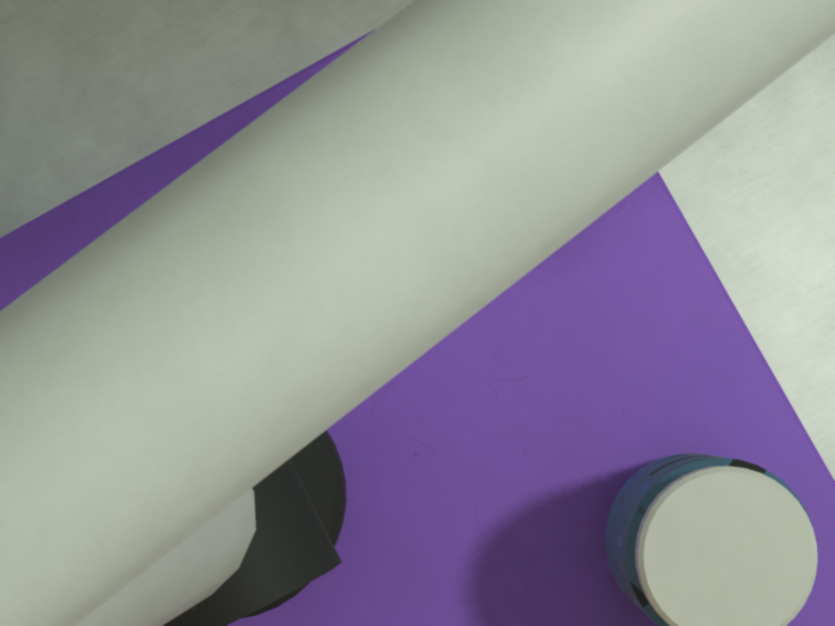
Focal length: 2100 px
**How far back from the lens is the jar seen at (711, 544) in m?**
~0.817 m

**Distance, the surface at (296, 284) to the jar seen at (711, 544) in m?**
~0.434 m

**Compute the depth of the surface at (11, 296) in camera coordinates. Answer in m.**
~0.943 m

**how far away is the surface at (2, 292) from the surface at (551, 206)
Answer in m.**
~0.552 m

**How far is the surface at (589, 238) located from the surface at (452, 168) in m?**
~0.526 m

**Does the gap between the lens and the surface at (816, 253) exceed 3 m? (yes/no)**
no

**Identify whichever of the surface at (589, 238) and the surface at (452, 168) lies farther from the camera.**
the surface at (589, 238)

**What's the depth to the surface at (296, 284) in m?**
~0.417 m

